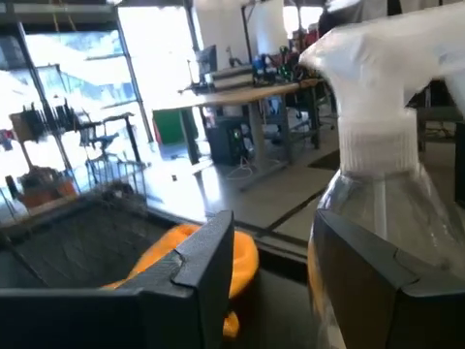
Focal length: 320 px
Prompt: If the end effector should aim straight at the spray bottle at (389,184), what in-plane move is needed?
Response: right 4.9 cm, up 0.4 cm

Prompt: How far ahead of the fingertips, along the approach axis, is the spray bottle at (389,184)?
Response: 2.9 cm

